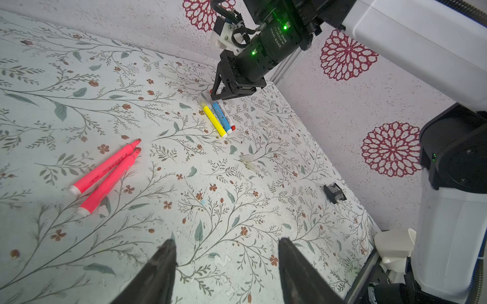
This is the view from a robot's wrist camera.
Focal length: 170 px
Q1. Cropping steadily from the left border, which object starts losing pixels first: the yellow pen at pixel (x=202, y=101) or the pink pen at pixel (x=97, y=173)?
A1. the pink pen

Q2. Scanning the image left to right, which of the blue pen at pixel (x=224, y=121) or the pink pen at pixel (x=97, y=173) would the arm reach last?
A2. the blue pen

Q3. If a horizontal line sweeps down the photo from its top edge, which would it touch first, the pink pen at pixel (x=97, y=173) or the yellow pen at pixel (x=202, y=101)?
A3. the yellow pen

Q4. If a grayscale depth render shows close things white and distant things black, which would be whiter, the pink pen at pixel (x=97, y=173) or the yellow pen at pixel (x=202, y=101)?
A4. the pink pen

